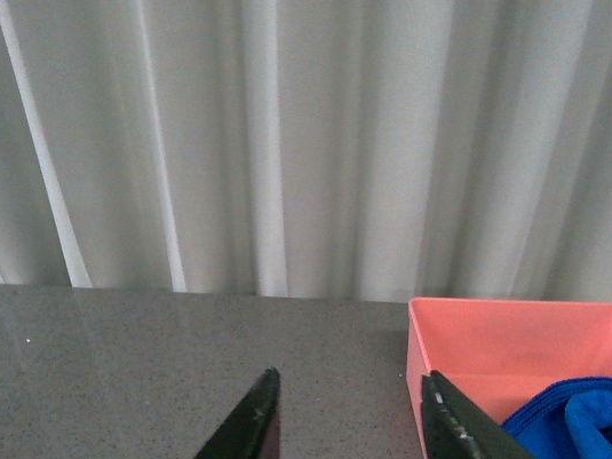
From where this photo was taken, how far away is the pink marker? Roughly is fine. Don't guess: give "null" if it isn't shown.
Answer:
null
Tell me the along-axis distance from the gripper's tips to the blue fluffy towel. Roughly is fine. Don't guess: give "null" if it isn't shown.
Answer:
18 cm more.
